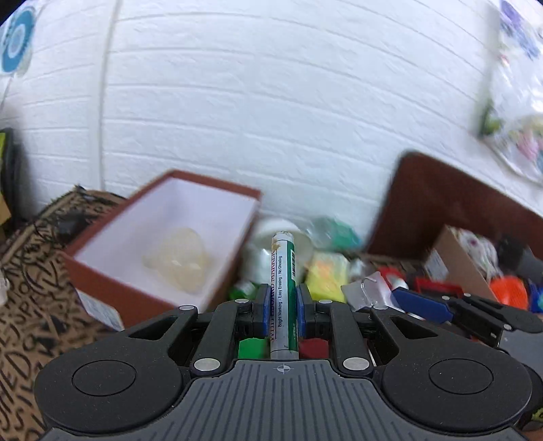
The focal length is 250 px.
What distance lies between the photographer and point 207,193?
45.9cm

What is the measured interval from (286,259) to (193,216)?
15.05 inches

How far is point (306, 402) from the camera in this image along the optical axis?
0.154 feet

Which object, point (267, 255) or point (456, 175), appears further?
point (456, 175)

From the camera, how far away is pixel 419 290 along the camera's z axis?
0.367 metres

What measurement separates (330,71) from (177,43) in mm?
293

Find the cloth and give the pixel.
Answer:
[24,288]

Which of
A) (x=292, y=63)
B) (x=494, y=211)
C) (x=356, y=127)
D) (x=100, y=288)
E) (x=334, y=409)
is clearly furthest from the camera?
(x=494, y=211)

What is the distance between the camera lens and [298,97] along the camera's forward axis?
0.414 metres

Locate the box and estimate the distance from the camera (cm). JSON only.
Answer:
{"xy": [163, 244], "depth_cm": 41.9}

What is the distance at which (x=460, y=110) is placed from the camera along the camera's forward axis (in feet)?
1.309

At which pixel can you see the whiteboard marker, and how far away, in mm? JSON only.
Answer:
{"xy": [284, 292], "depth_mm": 139}

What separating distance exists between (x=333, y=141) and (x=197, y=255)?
32.6cm

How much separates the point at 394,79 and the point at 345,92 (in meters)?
0.104

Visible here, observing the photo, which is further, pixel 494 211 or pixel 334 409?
pixel 494 211

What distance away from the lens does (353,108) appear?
421 mm

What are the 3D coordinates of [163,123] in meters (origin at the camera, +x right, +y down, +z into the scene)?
(-0.234, -0.212, 0.433)

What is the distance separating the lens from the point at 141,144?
1.485ft

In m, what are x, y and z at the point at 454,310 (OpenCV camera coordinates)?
(0.142, 0.066, 0.165)

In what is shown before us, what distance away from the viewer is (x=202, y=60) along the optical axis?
1.221 ft
